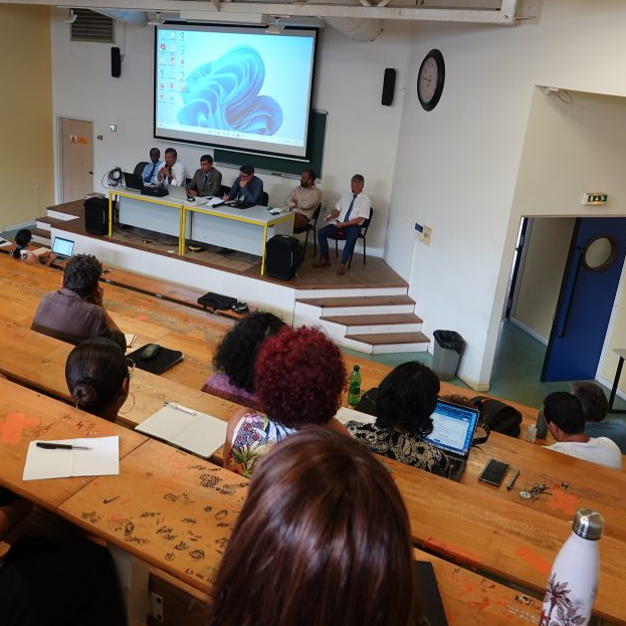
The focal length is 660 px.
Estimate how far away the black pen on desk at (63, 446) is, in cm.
172.8
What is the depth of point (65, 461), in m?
1.67
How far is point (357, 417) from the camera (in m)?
2.99
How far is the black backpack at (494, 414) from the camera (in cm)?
380.5
